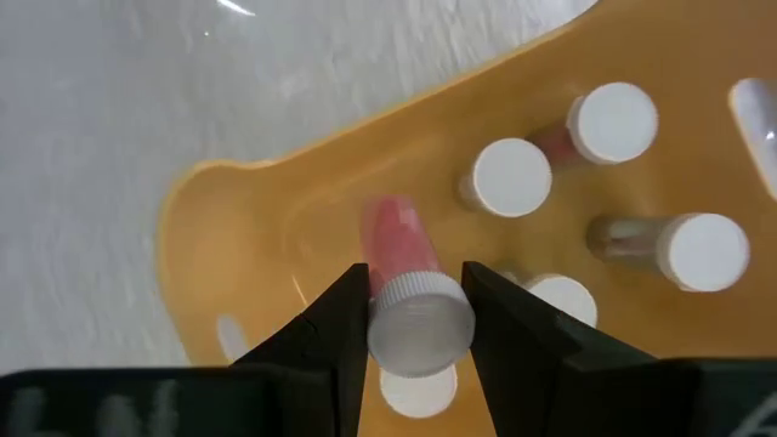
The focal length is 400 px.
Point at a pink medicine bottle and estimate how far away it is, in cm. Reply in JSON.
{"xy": [421, 316], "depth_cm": 8.6}
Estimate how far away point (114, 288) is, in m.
0.194
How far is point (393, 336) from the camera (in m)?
0.086
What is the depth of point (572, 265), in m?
0.185
